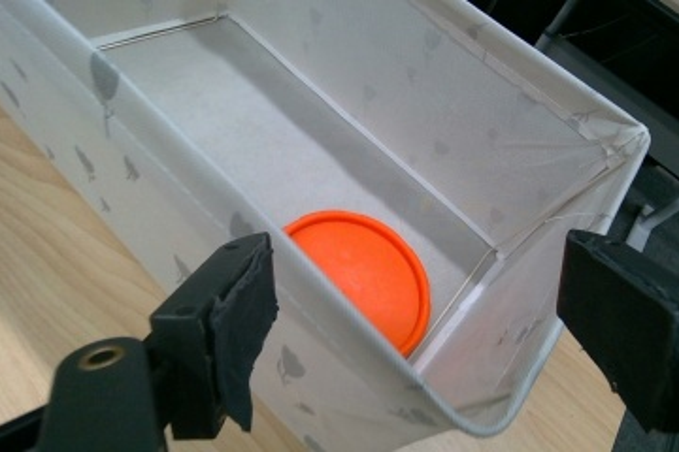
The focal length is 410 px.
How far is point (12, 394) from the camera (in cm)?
25.6
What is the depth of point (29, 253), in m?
0.30
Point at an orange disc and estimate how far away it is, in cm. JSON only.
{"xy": [363, 270], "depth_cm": 36.9}
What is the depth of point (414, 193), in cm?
45.0
